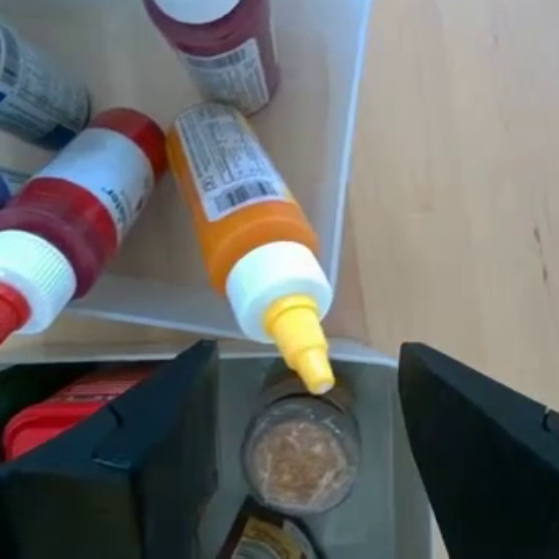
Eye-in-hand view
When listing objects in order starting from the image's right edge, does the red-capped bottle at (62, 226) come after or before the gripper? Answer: After
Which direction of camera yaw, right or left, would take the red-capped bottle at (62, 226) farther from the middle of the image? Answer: Right
